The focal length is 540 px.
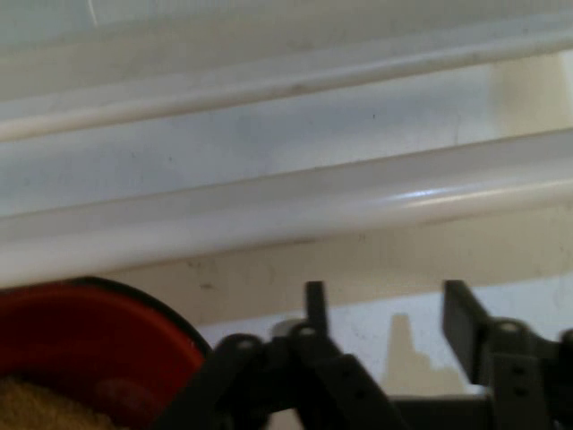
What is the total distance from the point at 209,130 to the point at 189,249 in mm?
136

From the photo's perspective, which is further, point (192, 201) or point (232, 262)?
point (232, 262)

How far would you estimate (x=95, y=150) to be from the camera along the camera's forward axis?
1.002 ft

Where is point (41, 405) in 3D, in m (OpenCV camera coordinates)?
(-0.112, 0.087, 0.249)

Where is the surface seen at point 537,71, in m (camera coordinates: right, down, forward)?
(0.137, -0.078, 0.299)

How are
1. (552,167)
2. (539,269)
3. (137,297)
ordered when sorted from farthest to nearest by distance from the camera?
(539,269) > (137,297) > (552,167)

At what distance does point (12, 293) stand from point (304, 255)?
0.450ft

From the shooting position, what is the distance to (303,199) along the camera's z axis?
172 millimetres

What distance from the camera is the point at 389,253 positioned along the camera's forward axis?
28.3 cm

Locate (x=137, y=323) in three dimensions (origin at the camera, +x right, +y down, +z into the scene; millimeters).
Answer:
(-63, 46, 229)

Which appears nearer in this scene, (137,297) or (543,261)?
(137,297)

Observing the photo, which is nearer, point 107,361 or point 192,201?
point 192,201

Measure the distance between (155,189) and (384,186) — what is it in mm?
165

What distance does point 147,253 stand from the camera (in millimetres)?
183

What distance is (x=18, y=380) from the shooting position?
255 millimetres

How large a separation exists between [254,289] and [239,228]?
11.4cm

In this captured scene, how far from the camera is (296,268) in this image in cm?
28.5

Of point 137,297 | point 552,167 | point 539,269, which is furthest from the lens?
point 539,269

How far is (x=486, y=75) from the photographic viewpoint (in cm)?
30.0

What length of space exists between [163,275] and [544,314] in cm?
19.5

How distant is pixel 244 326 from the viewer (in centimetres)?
28.0

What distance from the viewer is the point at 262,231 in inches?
6.86

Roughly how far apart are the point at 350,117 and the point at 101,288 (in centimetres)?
15.9
